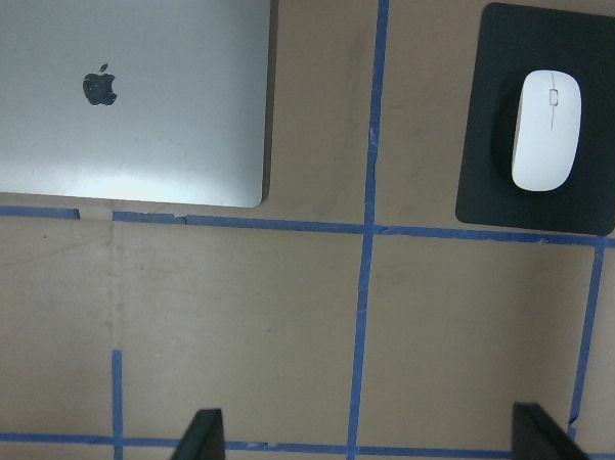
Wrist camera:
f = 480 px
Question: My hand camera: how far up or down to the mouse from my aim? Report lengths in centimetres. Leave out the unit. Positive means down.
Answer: -12.9

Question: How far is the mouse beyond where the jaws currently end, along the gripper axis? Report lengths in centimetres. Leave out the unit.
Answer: 29.3

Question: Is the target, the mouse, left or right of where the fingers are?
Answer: right

